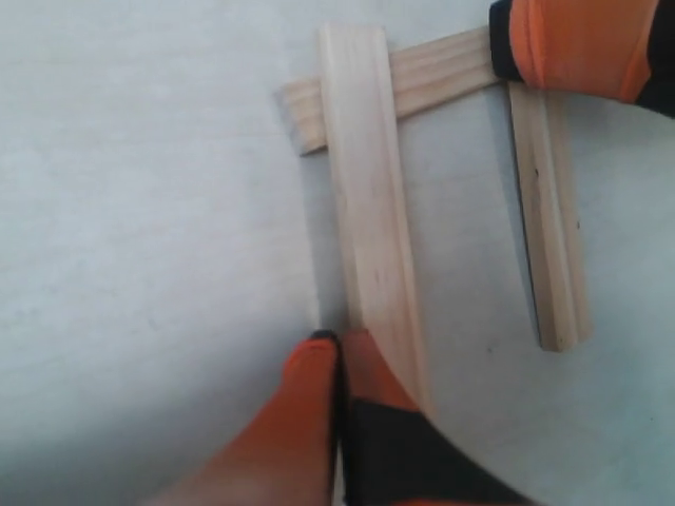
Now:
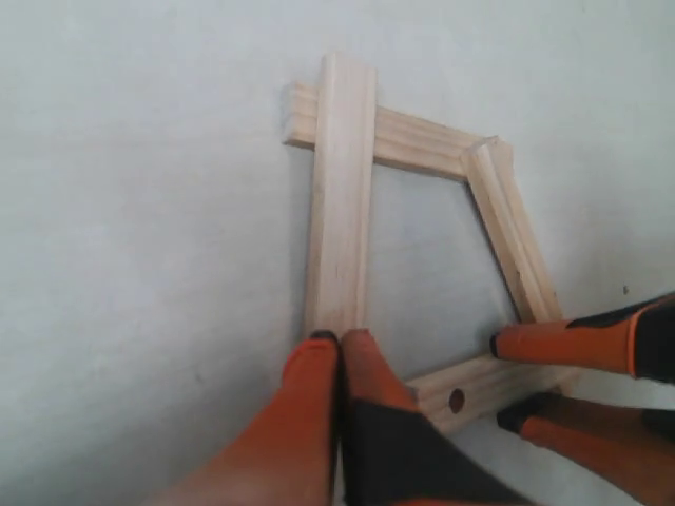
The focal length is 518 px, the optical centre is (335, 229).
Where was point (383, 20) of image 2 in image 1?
out of view
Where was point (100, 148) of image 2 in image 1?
[17, 50]
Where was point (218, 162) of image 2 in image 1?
[173, 69]
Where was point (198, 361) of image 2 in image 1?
[147, 303]
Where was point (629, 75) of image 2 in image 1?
out of view
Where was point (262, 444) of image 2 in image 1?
on the gripper
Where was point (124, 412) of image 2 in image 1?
[54, 358]
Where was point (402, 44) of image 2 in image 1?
out of view
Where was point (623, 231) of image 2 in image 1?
out of view
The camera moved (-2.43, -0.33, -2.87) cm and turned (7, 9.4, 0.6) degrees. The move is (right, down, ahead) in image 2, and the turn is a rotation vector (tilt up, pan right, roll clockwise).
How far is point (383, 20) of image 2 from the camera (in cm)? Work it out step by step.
In image 1: out of view, so can't triangulate
Depth by eye ≈ 19.7 cm
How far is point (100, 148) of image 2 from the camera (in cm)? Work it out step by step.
In image 1: (17, 50)
Lens distortion: small
Without the rotation = (17, 50) rotated by (-7, -9.4, -0.6) degrees = (-101, 105)
Disparity in x = -101 − 100 = -201 px
Pixels from centre = -101 − 335 = -436 px
Depth = (focal length × move right − pixels from centre × move ahead) / disparity = (518 × (-2.43) − (-436) × (-2.87)) / (-201) = (-1258.74 − 1251.32) / (-201) = -2510.06 / (-201) = 12.5 cm
